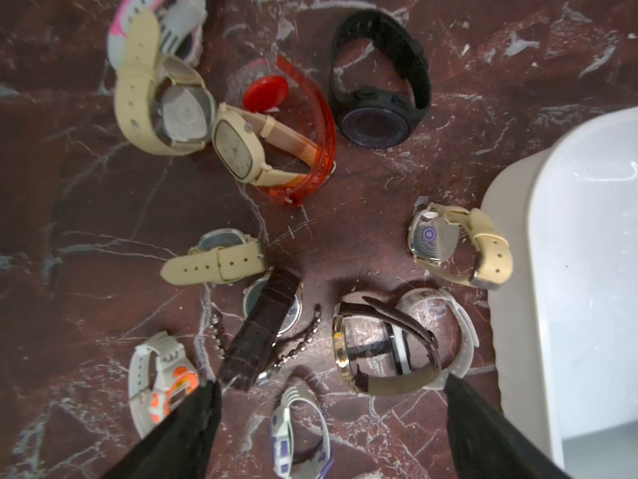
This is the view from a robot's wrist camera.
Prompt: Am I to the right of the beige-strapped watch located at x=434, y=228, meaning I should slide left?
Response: No.

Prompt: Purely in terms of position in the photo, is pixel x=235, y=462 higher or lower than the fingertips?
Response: Lower.

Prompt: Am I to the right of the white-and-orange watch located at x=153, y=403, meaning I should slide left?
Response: Yes.

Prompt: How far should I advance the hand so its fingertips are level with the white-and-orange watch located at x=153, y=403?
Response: 4.0 centimetres.

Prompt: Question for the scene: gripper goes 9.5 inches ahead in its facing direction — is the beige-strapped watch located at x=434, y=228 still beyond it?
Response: No.

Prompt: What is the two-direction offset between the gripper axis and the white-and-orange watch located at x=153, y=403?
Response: 10.8 centimetres to the left, then 6.8 centimetres down.

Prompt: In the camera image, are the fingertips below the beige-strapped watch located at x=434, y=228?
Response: Yes.

